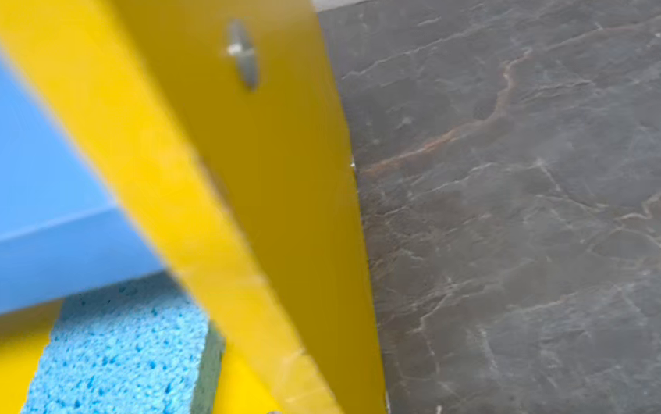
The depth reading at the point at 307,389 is 99 mm.
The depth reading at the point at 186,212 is 68 mm.
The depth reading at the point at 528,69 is 294 mm.
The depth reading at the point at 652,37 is 283 mm.
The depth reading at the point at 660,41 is 279 mm.
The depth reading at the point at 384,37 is 354 mm.
